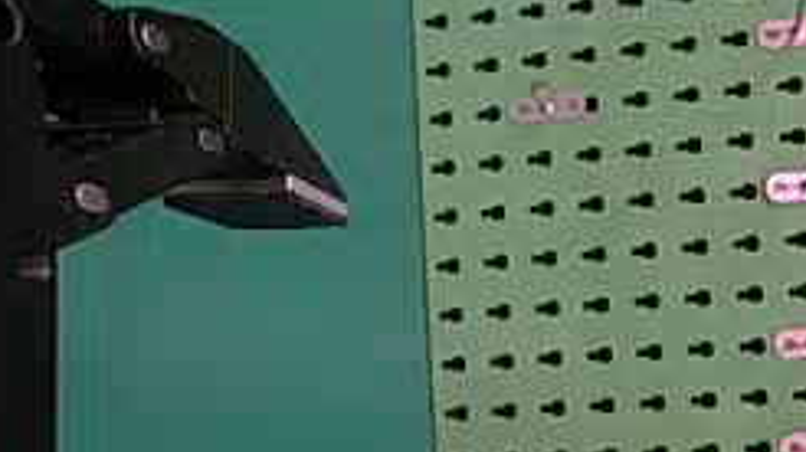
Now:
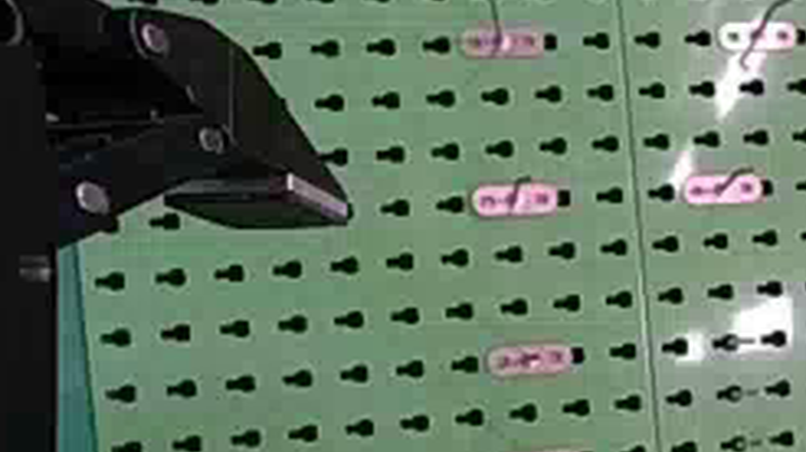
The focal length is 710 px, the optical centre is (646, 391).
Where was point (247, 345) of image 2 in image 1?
[557, 323]
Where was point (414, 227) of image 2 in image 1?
[709, 214]
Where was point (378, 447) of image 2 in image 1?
[667, 424]
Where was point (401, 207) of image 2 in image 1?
[697, 196]
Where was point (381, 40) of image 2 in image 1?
[684, 38]
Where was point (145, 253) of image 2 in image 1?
[477, 241]
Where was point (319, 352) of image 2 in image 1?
[619, 330]
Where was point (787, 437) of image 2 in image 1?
out of view
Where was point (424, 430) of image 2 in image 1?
[712, 407]
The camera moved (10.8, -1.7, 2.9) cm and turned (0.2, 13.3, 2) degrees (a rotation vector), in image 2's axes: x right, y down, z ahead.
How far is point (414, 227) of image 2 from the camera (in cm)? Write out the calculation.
Match in image 1: (709, 214)
Lens distortion: small
Without the rotation = (709, 214) rotated by (-0.2, -13.3, -2) degrees = (537, 216)
Disparity in x = 537 - 414 = 123 px
Pixels from centre = 537 - 646 = -109 px
Depth = (focal length * move right - pixels from centre * move ahead) / disparity = (710 * 10.8 - (-109) * 2.9) / 123 = (7668 - (-316.1)) / 123 = 7984.1 / 123 = 64.9 cm
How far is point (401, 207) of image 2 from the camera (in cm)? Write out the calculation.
Match in image 1: (697, 196)
Lens distortion: small
Without the rotation = (697, 196) rotated by (-0.2, -13.3, -2) degrees = (524, 198)
Disparity in x = 524 - 401 = 123 px
Pixels from centre = 524 - 646 = -122 px
Depth = (focal length * move right - pixels from centre * move ahead) / disparity = (710 * 10.8 - (-122) * 2.9) / 123 = (7668 - (-353.8)) / 123 = 8021.8 / 123 = 65.2 cm
